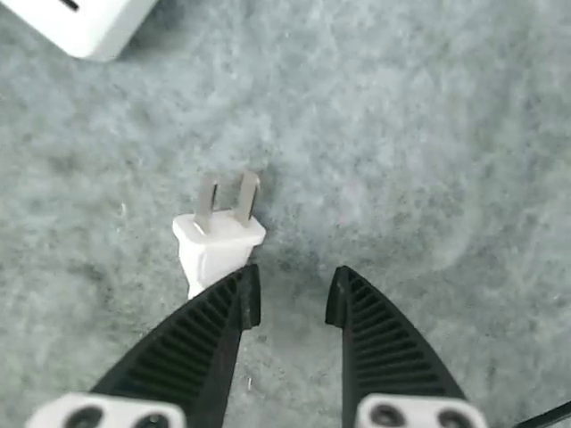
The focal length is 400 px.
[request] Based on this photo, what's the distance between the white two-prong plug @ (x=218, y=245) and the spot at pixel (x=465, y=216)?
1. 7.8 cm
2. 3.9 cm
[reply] 1.
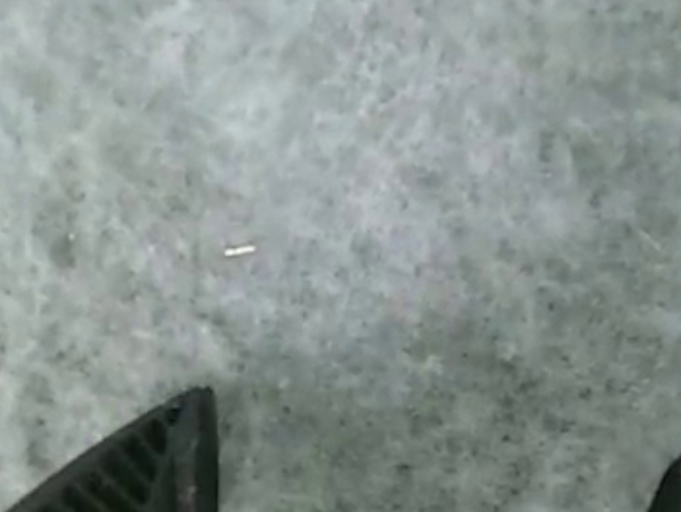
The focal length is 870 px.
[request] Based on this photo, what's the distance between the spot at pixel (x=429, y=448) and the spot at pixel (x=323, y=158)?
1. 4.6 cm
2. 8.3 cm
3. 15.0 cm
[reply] 1.
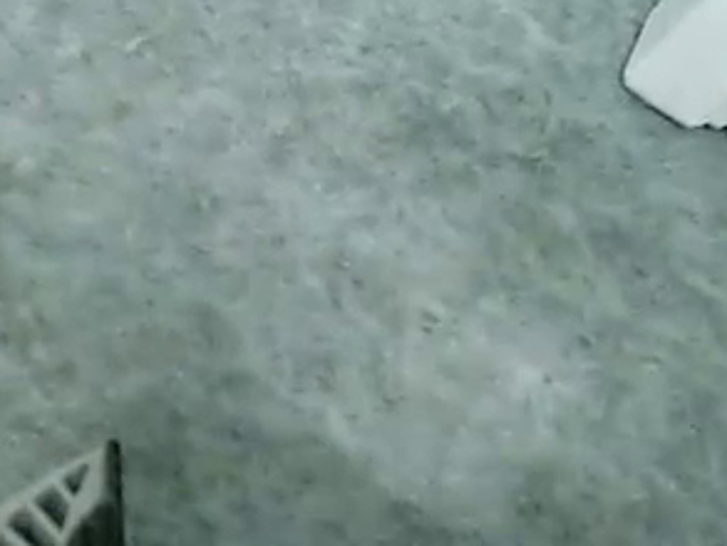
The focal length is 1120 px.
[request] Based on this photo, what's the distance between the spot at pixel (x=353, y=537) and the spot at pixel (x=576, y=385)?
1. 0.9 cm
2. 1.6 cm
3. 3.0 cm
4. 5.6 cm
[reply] 4.
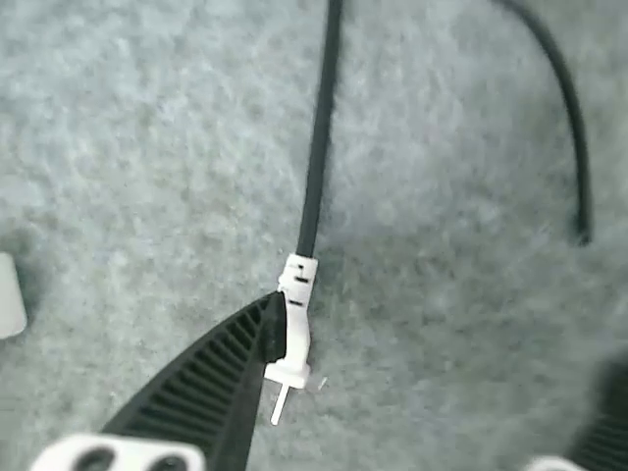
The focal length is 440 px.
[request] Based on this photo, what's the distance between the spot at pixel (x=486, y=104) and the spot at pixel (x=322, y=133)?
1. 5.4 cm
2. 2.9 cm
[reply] 1.
